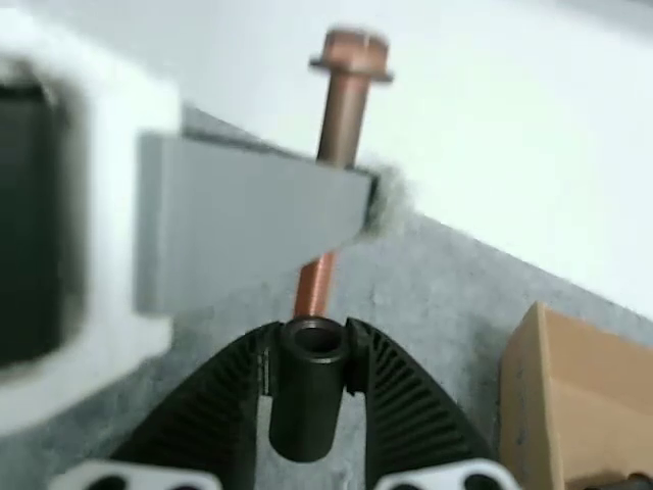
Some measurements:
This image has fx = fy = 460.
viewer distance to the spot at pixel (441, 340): 32 cm
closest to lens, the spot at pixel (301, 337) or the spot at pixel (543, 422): the spot at pixel (301, 337)
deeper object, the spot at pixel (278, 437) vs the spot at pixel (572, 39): the spot at pixel (572, 39)
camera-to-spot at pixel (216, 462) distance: 8 cm
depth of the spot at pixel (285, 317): 29 cm
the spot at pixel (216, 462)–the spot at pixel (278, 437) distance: 5 cm
